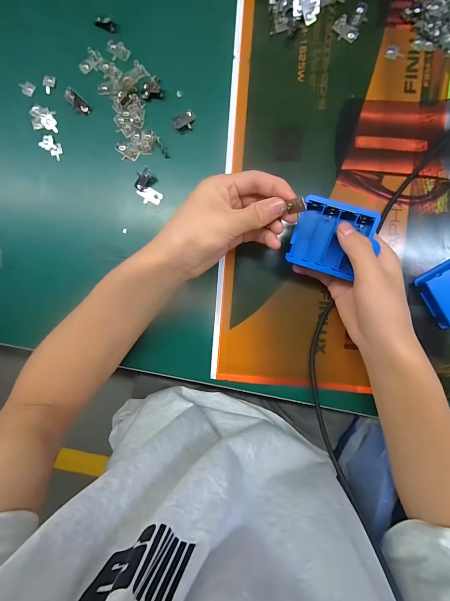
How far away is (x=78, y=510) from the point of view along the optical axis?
0.182 meters

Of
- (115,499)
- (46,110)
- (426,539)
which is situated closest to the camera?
(115,499)

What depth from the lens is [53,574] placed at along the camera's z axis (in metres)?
0.155

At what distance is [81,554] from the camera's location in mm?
172

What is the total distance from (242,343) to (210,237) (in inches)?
5.67

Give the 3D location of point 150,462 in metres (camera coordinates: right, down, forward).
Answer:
(-0.068, 0.148, 0.255)

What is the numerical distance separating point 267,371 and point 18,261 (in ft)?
1.096

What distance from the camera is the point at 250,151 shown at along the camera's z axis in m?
0.324

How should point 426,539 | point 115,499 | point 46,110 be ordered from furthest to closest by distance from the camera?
1. point 46,110
2. point 426,539
3. point 115,499

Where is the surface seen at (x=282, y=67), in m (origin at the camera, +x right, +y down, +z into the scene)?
(0.066, -0.265, 0.318)

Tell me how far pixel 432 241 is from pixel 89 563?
16.46 inches

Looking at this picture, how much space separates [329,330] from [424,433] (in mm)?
129

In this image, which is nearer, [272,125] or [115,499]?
[115,499]

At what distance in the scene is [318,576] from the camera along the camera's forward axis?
239 millimetres

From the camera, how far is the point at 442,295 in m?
0.303

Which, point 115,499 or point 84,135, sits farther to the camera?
point 84,135

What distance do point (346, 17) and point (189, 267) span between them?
331 millimetres

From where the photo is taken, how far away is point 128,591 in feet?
0.515

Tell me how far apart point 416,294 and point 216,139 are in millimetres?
293

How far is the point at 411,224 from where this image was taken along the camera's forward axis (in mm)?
318

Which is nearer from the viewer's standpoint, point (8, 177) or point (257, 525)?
point (257, 525)

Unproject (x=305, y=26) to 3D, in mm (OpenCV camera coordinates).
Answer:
(90, -306, 313)

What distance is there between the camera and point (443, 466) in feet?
0.849
